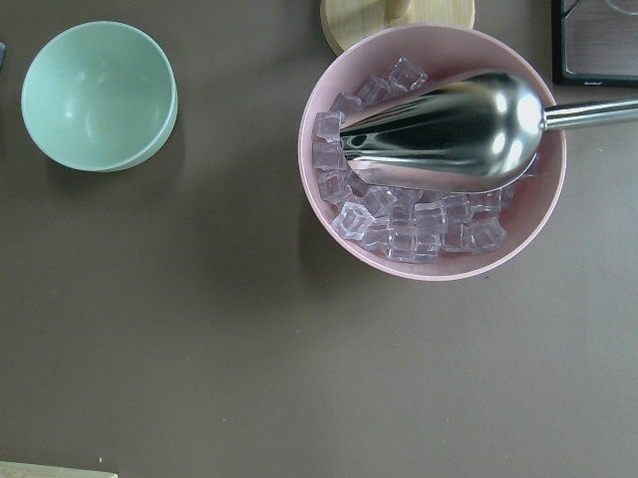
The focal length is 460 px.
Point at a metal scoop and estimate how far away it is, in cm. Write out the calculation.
Position in the image: (464, 136)
Edges: (473, 75), (510, 181)
Span in pixels = sqrt((510 - 473)^2 + (181 - 75)^2) = 112 px
True span ≈ 8.2 cm
Depth = focal length * true span / span in pixels = 460 * 8.2 / 112 = 33.7 cm
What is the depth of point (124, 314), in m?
0.43
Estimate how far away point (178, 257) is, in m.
0.43
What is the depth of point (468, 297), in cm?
42.4
